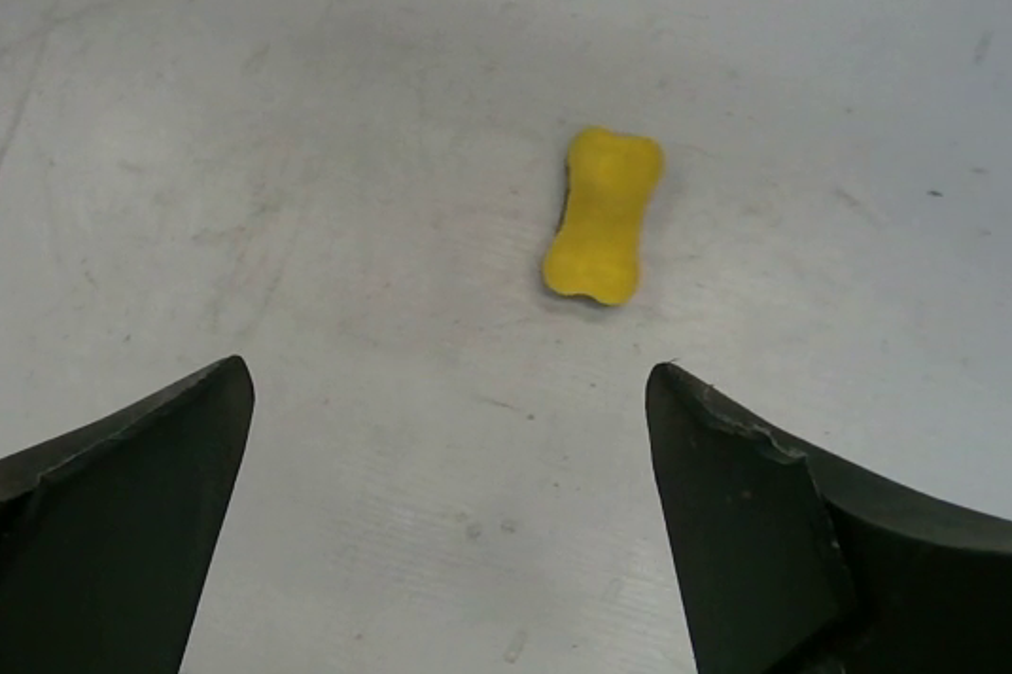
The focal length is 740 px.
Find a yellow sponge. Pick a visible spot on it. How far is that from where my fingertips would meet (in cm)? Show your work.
Where the fingertips would meet: pixel (445, 381), depth ~ 14.9 cm
Yellow sponge: pixel (604, 212), depth ~ 31.0 cm
Ahead = object depth - fingertip depth = 31.0 - 14.9 = 16.1 cm
Right of the fingertips ~ 5.9 cm
Down from the fingertips ~ -5.3 cm
Total distance = sqrt(ahead**2 + right**2 + down**2) = sqrt(16.1**2 + 5.9**2 + (-5.3)**2) = 17.9 cm
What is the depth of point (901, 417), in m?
0.317
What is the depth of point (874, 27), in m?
0.329
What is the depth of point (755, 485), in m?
0.093
